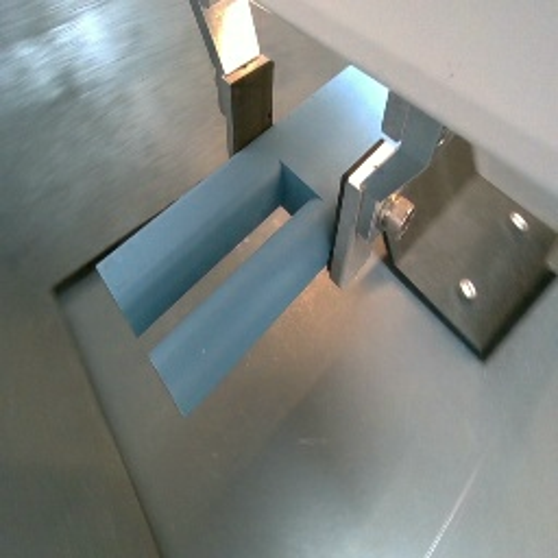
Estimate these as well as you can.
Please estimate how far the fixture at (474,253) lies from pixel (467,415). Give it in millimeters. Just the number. 97
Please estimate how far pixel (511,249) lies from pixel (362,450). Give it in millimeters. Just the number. 171
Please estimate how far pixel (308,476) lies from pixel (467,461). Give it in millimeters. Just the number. 95
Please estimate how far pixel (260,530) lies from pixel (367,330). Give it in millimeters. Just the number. 119
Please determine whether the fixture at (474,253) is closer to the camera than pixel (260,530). no
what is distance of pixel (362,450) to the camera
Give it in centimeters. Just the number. 20.2
